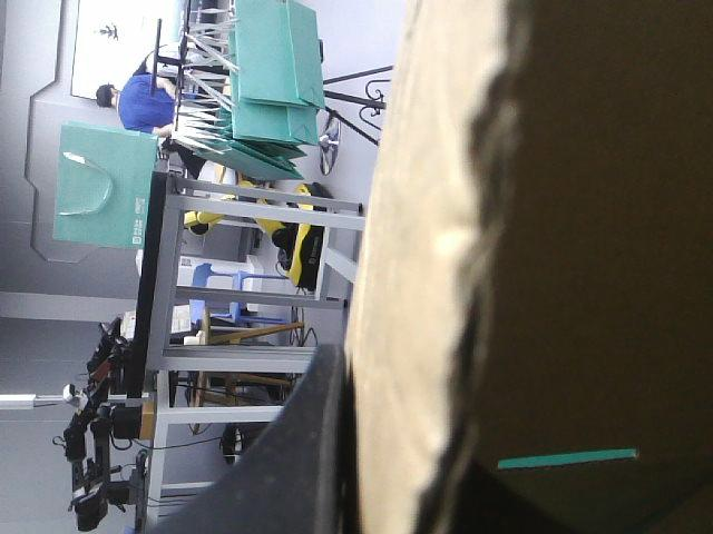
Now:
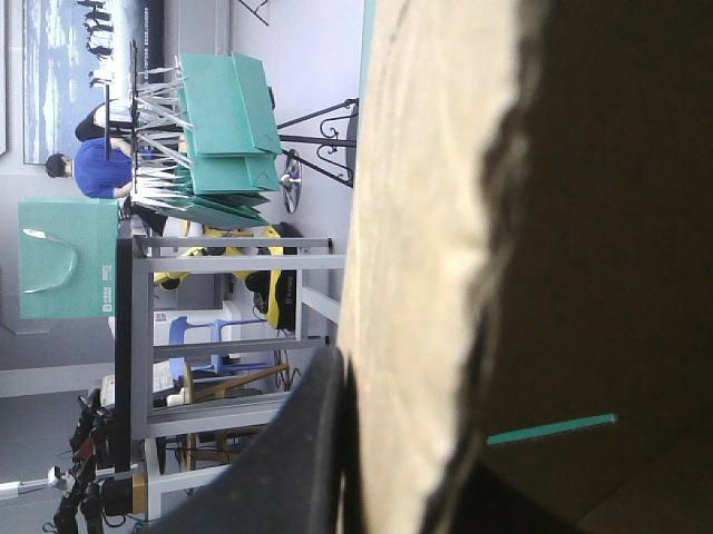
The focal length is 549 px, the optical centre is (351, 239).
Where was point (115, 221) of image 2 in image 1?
[153, 157]
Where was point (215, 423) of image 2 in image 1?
[228, 364]
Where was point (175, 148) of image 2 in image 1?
[219, 90]
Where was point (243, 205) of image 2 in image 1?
[279, 156]
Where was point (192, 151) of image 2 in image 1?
[235, 95]
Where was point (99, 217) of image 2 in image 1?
[138, 149]
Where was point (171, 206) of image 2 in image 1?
[208, 148]
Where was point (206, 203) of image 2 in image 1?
[244, 148]
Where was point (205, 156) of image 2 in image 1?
[248, 101]
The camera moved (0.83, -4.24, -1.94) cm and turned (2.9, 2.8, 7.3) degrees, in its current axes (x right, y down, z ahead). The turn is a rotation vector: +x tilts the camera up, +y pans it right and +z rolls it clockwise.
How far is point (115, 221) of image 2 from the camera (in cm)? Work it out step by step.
Match in image 1: (153, 157)
Lens distortion: small
With the camera's turn undone = (153, 157) rotated by (-2.9, -2.8, -7.3) degrees = (116, 212)
Parallax in y = 212 - 221 = -9 px, too small to triangulate
Estimated depth ~ 231.0 cm
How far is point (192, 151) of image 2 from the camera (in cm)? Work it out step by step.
Match in image 1: (235, 95)
Lens distortion: small
With the camera's turn undone = (235, 95) rotated by (-2.9, -2.8, -7.3) degrees = (192, 140)
Parallax in y = 140 - 151 = -11 px
Pixels from centre = 140 - 239 = -99 px
Depth = (focal length * move down - pixels from centre * move ahead) / parallax = (549 * (-4.24) - (-99) * (-1.94)) / (-11) = (-2327.76 - 192.06) / (-11) = -2519.82 / (-11) = 229.1 cm
